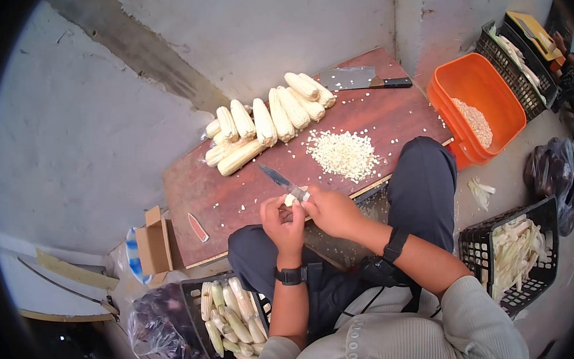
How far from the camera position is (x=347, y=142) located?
530 millimetres

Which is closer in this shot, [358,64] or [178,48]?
[178,48]

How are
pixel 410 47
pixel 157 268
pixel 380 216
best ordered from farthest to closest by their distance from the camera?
pixel 157 268
pixel 380 216
pixel 410 47

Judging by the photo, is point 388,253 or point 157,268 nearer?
point 388,253

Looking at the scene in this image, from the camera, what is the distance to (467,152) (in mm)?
412

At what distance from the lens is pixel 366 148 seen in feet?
1.682

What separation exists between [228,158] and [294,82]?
0.973ft

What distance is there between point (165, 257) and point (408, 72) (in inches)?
52.92

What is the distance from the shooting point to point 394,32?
0.511 metres

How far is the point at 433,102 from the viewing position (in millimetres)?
462

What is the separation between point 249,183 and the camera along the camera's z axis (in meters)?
0.602

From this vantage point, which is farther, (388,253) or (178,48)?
(178,48)

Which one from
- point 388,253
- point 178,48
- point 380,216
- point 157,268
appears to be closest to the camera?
point 388,253

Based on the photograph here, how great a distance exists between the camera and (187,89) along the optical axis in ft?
1.616

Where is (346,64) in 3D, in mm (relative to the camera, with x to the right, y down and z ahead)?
(196, -384, 585)

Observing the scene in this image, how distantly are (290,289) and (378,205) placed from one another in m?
0.519

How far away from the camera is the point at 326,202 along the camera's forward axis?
13.01 inches

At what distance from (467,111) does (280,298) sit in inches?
37.37

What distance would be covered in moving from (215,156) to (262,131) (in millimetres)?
181

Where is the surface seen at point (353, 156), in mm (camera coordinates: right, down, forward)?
(175, -60, 514)

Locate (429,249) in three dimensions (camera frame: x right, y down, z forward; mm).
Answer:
(218, 111, 244)

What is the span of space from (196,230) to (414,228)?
24.99 inches

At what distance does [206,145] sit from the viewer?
69.1cm
